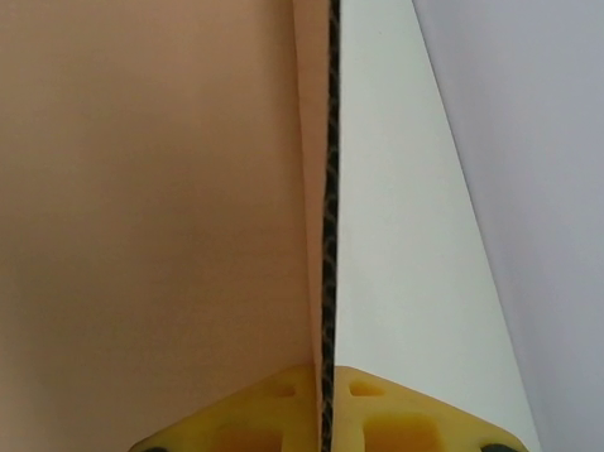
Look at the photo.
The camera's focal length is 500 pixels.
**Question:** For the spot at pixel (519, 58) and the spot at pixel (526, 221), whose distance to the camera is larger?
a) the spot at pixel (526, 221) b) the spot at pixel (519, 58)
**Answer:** a) the spot at pixel (526, 221)

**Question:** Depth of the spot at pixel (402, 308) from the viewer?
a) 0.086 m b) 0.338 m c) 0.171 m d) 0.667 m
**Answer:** b) 0.338 m

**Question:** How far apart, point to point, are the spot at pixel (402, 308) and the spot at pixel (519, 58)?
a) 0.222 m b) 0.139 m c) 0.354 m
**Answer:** a) 0.222 m

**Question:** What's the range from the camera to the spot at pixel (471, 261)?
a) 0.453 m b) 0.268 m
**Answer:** a) 0.453 m

